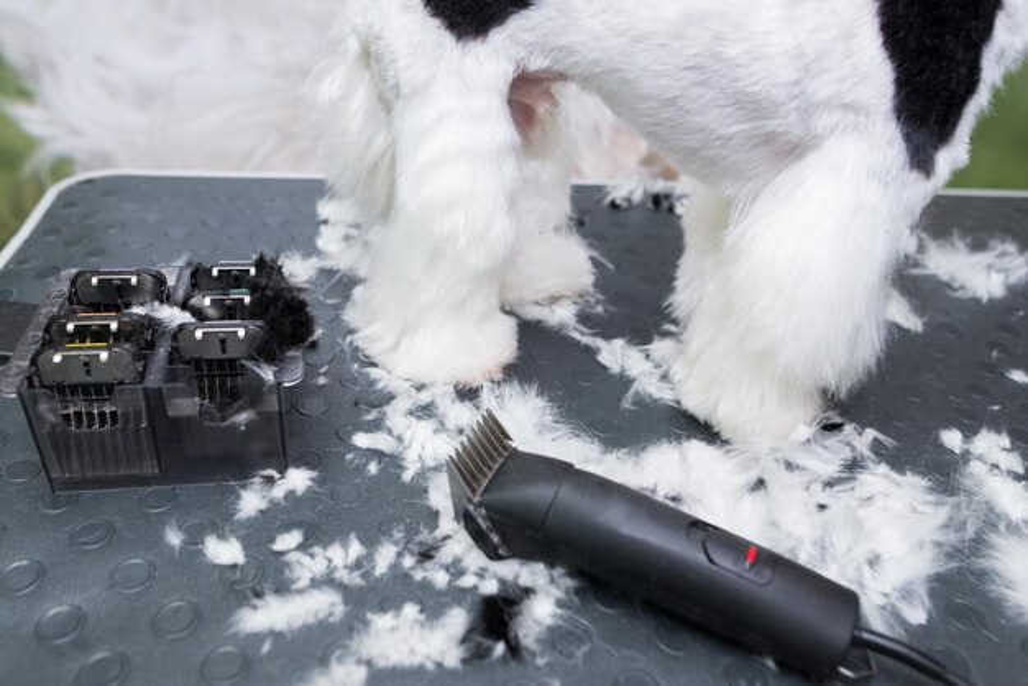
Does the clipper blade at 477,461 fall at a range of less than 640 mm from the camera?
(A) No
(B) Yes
B
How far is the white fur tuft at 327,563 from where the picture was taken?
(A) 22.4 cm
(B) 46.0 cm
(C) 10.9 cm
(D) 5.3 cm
B
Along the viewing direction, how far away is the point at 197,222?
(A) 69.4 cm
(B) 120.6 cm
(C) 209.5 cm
A
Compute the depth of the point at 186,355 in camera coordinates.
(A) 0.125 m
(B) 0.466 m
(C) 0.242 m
B
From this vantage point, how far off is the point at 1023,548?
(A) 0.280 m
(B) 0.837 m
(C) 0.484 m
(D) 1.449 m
C
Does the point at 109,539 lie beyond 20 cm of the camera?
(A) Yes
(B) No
A
